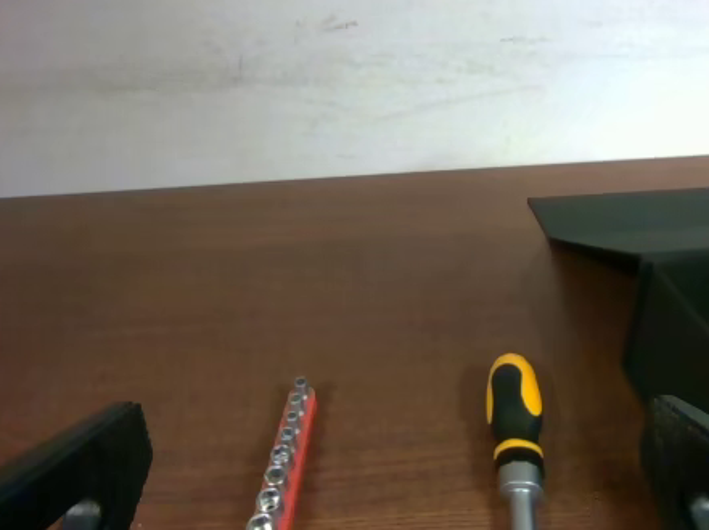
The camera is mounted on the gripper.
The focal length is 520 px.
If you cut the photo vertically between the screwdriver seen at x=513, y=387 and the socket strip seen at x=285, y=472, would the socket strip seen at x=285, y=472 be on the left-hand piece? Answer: yes
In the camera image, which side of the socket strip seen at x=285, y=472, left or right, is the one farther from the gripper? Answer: left
